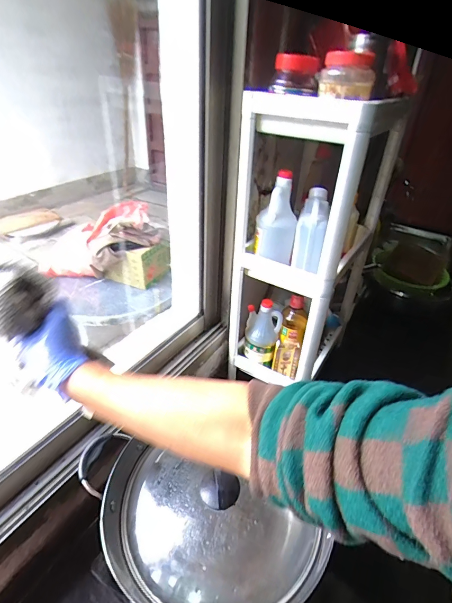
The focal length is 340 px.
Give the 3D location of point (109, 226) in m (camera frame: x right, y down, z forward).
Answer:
(-0.627, -0.403, 1.849)

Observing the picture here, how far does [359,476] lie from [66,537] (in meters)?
0.609

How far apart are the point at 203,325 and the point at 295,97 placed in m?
0.549

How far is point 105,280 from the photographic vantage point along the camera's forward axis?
75.65 inches

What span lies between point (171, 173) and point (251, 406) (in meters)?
0.615

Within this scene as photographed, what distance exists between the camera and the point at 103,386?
37.3 centimetres

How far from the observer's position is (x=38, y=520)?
54.3 cm

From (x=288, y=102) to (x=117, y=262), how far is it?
1.416 metres

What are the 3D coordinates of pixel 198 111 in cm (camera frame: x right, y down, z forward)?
(-5.1, -34.7, 62.8)

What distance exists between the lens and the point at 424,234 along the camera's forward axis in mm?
2132

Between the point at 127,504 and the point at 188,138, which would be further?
the point at 188,138

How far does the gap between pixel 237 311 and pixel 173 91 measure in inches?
19.24

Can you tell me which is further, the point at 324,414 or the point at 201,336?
the point at 201,336

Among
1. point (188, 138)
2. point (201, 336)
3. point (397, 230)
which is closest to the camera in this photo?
point (188, 138)

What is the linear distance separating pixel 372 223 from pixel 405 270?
1.528 feet

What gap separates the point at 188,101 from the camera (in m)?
0.649

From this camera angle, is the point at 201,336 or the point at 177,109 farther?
the point at 201,336

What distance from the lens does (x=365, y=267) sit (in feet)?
3.937

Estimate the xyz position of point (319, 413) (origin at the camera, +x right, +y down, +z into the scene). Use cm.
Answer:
(7.3, 8.7, 26.7)

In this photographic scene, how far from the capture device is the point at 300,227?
2.221 feet

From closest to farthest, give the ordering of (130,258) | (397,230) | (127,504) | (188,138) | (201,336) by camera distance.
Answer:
(127,504)
(188,138)
(201,336)
(130,258)
(397,230)

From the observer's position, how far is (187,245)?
841 millimetres

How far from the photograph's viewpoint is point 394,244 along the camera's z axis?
6.917ft
